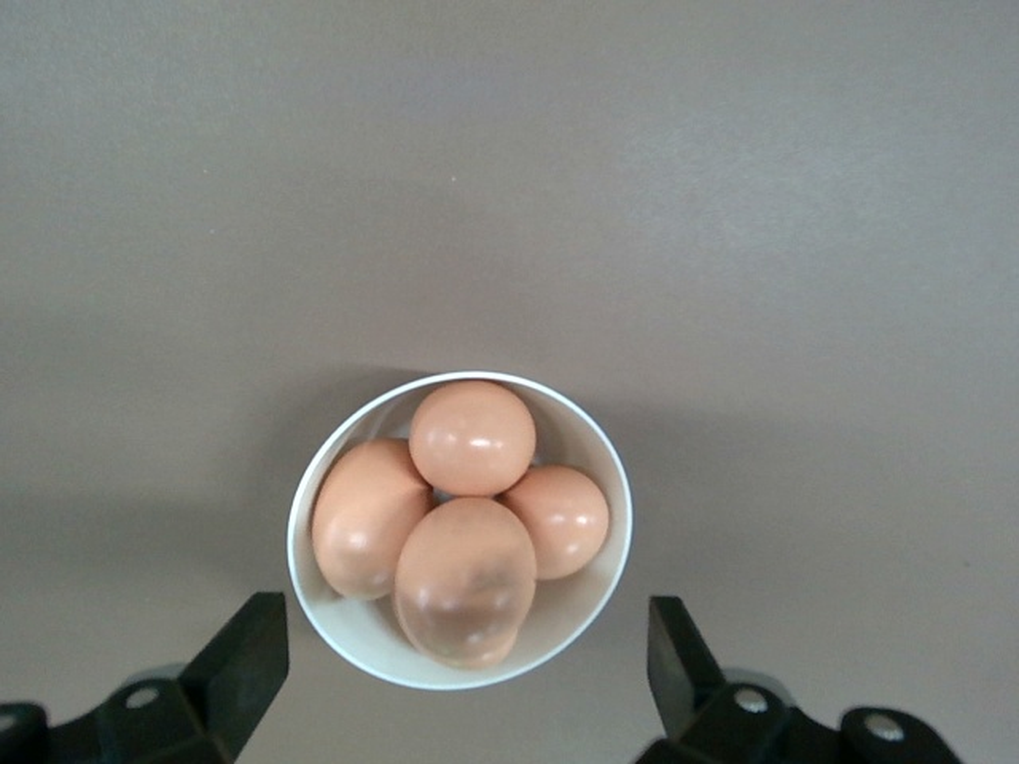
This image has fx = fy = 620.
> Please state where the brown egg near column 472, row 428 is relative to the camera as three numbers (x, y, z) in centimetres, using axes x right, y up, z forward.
-1.4, -1.5, 20.2
